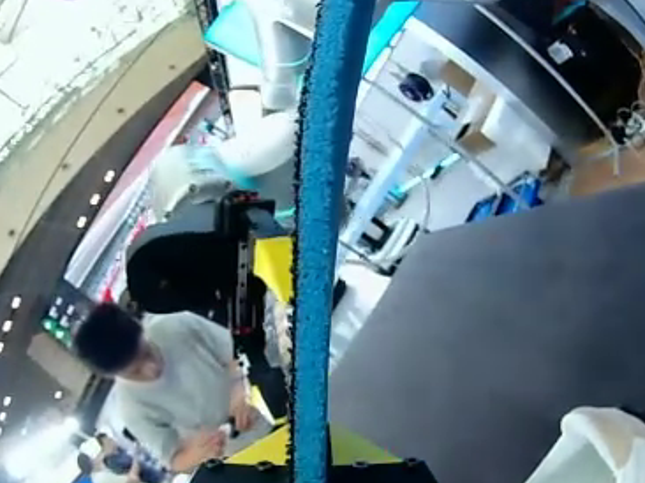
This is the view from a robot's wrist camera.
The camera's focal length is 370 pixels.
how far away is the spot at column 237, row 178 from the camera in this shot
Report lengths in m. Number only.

0.402

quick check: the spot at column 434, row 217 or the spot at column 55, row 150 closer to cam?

spot at column 434, row 217

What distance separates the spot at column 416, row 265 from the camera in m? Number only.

0.947

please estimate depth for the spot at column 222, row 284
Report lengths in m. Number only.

0.272

